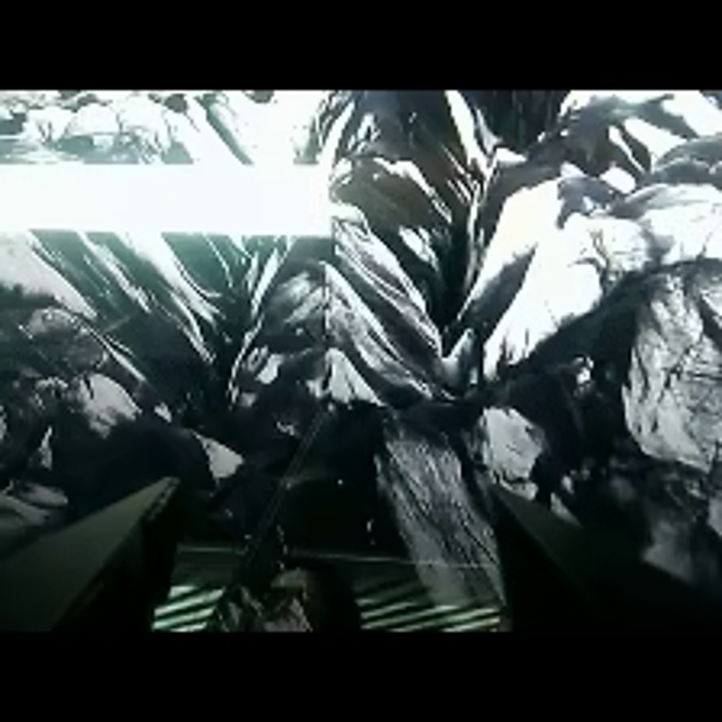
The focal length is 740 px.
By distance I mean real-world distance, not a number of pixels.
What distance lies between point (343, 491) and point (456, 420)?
64 mm

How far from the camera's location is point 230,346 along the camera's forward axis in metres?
0.321

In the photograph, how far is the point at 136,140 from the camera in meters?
0.290

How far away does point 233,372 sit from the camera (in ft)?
1.071

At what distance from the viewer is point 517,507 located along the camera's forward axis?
0.155 meters

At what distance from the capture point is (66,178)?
30.4 centimetres

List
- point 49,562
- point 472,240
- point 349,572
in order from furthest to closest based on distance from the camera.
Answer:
point 349,572 → point 472,240 → point 49,562

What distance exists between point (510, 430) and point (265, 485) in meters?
0.116

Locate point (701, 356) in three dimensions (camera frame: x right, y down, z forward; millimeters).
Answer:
(144, -17, 276)

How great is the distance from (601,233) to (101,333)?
0.212m

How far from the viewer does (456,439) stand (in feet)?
1.037

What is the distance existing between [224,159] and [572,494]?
0.199m

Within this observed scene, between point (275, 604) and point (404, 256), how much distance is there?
0.633 feet

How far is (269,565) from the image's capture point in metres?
0.369

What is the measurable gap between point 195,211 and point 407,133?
90mm

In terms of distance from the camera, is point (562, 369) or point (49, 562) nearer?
point (49, 562)

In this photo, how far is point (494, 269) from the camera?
0.280 metres

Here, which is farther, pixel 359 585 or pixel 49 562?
pixel 359 585

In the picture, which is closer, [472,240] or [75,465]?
[472,240]

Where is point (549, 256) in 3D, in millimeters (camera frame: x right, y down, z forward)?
(87, -53, 273)

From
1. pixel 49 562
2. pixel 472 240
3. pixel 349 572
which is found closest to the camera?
pixel 49 562

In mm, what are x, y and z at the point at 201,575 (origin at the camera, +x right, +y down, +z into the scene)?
(-58, 90, 381)

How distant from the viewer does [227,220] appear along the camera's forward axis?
0.296m
